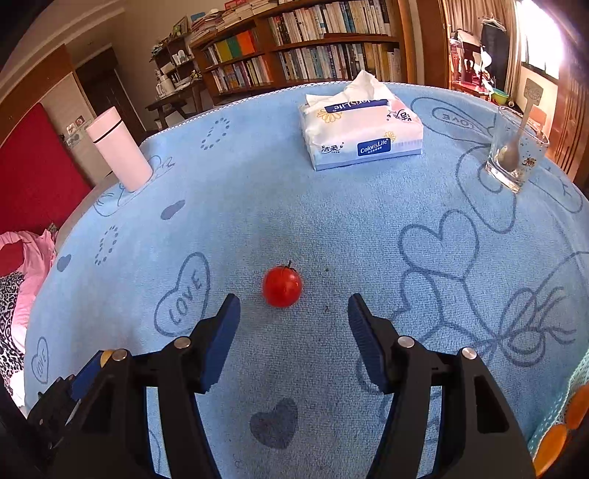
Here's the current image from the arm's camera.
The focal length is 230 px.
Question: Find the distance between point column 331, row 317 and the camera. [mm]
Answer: 142 mm

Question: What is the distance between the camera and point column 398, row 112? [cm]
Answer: 18.9 cm

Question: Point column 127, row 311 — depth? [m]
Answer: 0.181 m

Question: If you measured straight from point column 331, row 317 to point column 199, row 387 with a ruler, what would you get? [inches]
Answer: 3.9 in

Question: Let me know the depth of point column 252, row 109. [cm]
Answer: 32.4 cm

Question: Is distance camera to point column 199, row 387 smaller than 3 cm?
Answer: No

